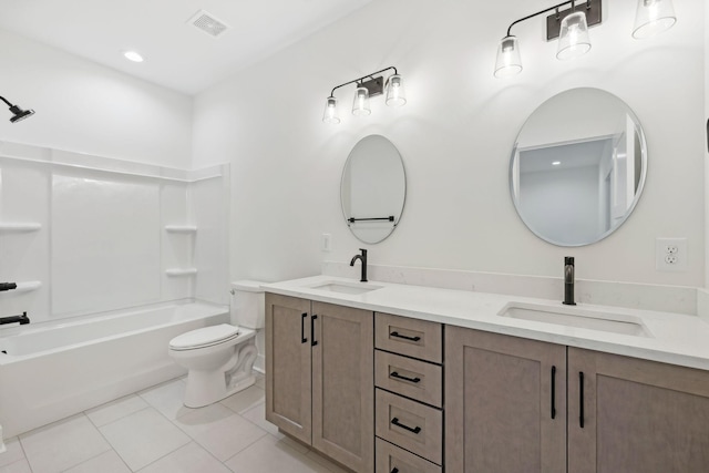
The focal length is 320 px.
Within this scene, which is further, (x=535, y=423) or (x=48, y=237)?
(x=48, y=237)

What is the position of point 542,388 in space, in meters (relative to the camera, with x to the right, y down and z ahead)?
(0.61, 0.49, 1.03)

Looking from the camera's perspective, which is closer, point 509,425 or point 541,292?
point 509,425

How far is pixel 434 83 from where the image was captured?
6.10 feet

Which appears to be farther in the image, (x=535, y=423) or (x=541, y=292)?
(x=541, y=292)

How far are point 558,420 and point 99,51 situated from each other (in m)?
3.90

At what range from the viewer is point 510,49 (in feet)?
4.86

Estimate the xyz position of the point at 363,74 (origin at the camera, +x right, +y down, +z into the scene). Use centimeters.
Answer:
(6, -111, 217)

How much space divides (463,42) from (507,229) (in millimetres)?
1063

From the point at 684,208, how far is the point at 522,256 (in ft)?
2.00

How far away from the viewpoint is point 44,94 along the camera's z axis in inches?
101

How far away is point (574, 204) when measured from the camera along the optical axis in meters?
1.46

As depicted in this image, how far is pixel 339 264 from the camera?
229 cm

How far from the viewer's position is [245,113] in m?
2.98

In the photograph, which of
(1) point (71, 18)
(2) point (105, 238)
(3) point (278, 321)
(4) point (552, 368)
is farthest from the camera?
(2) point (105, 238)

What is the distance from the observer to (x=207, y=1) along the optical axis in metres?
2.11

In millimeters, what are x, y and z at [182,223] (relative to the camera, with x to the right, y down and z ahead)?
(-1889, -146, 3471)

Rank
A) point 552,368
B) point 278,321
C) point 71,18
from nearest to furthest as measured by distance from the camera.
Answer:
point 552,368, point 278,321, point 71,18

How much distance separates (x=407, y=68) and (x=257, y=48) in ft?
4.73

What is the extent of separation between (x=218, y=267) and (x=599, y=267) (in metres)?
3.05

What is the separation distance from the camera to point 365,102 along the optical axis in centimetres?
205

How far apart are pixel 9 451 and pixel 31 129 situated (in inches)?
89.0

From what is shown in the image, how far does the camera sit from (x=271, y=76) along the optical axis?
2756 millimetres
